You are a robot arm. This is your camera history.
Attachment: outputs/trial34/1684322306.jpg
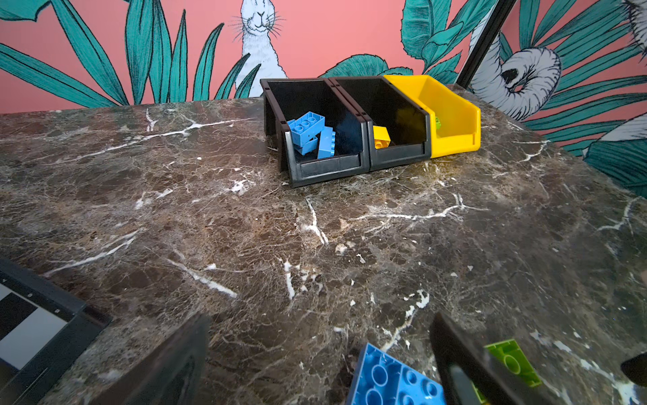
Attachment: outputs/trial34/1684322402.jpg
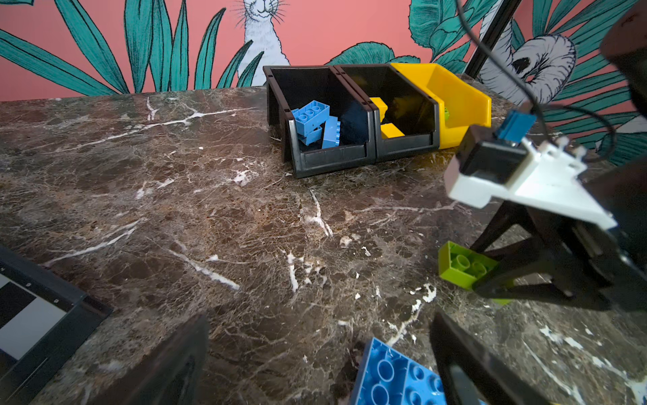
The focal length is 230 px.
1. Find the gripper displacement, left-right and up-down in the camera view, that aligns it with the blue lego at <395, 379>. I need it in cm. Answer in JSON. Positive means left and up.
{"left_cm": -6.2, "up_cm": -10.8}
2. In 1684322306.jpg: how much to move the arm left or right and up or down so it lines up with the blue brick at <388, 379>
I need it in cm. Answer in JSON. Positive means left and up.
{"left_cm": -5.8, "up_cm": -11.6}
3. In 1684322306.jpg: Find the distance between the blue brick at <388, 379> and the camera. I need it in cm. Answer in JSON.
{"answer_cm": 18.1}
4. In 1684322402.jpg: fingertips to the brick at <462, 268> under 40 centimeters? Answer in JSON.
{"answer": true}
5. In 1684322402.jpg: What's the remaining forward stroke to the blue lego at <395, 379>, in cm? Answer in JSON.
{"answer_cm": 3.5}
